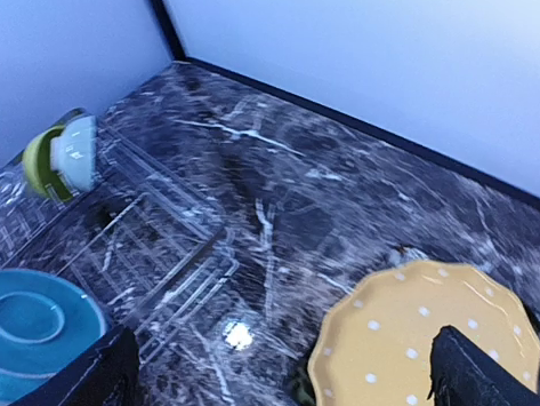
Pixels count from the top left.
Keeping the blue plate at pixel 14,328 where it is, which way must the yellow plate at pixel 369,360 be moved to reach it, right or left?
Left.
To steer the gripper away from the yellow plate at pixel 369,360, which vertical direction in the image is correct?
Up.
